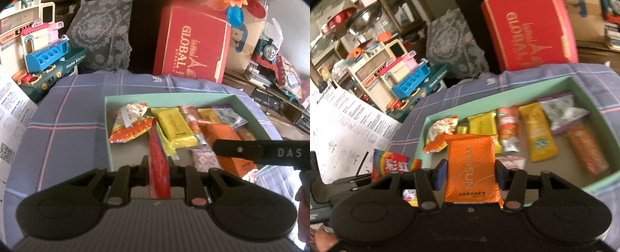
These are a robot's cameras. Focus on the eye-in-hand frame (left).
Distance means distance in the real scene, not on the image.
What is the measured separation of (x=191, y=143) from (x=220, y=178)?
215 millimetres

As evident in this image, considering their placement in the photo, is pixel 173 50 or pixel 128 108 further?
pixel 173 50

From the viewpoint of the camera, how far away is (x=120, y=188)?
2.77 inches

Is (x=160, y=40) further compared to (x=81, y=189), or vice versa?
(x=160, y=40)

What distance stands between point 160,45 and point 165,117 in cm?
41.4

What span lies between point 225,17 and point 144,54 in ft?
1.666

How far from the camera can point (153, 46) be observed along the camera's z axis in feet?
2.408

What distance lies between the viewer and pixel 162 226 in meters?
0.045

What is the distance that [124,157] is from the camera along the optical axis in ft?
0.839

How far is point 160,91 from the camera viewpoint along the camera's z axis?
43.2 centimetres

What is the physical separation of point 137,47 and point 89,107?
600 millimetres

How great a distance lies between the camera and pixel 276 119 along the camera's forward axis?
85.1 centimetres

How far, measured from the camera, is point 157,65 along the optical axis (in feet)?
1.992

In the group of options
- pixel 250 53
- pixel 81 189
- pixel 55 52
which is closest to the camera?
pixel 81 189

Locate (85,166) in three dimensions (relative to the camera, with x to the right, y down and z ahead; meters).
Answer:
(-0.127, 0.077, 0.229)

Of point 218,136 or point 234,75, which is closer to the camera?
point 218,136

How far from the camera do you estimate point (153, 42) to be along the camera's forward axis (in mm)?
719

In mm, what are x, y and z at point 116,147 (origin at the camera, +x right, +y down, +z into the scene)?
(-76, 45, 268)

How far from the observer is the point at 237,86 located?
74.1 centimetres

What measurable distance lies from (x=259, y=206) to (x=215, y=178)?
0.036 meters

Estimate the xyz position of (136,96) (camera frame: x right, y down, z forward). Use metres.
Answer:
(-0.043, -0.060, 0.303)

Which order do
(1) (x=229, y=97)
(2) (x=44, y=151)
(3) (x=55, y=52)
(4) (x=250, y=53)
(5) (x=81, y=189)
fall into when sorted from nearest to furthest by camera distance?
(5) (x=81, y=189) → (2) (x=44, y=151) → (1) (x=229, y=97) → (3) (x=55, y=52) → (4) (x=250, y=53)

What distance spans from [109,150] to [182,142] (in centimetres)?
14.6
